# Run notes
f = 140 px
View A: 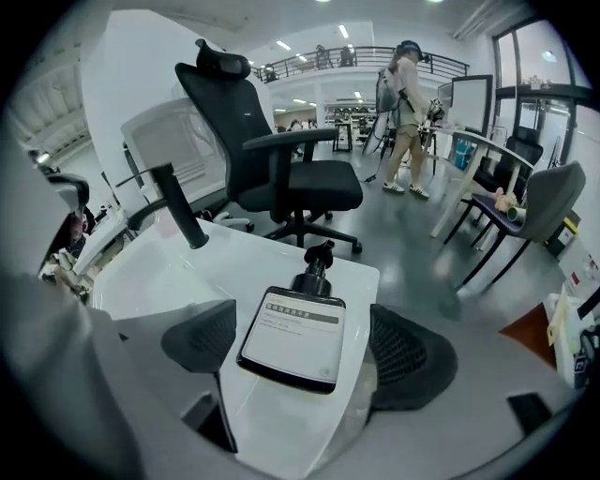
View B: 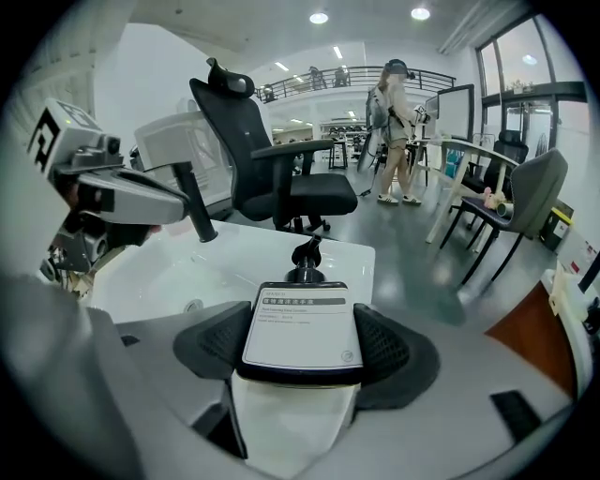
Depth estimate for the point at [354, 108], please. 3914 mm
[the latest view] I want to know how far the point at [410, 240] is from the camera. 917 mm
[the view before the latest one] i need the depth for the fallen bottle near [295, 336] 68 mm
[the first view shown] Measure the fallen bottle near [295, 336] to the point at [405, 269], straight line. 863 mm
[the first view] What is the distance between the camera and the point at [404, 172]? 1855 mm
